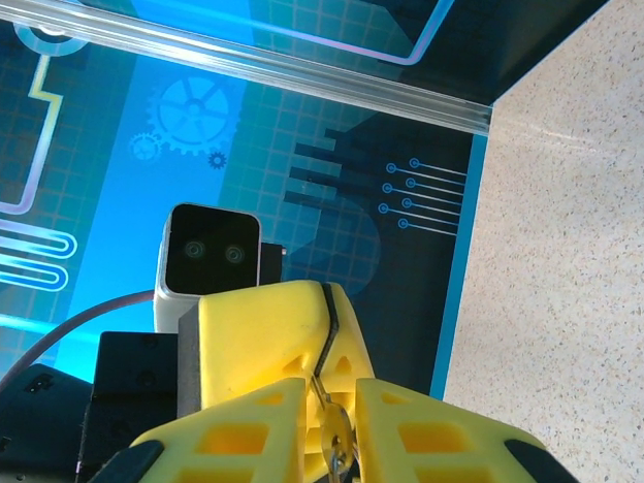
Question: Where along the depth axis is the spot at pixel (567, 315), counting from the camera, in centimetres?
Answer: 37.2cm.

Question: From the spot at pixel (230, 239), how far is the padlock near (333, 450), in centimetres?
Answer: 11.1cm.

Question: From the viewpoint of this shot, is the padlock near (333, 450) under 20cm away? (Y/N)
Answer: Y.

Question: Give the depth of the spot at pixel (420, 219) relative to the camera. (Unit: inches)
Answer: 27.8in.

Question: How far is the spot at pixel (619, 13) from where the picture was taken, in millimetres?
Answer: 396mm.

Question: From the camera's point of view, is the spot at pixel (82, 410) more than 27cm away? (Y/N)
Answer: N.

